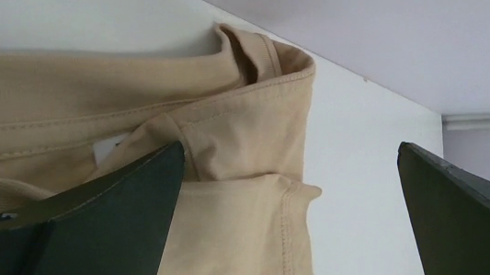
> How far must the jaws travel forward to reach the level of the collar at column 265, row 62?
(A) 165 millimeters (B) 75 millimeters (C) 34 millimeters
B
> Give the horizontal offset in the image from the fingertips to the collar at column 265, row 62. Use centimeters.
1.2 centimeters to the left.
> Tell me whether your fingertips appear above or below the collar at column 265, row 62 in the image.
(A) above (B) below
B
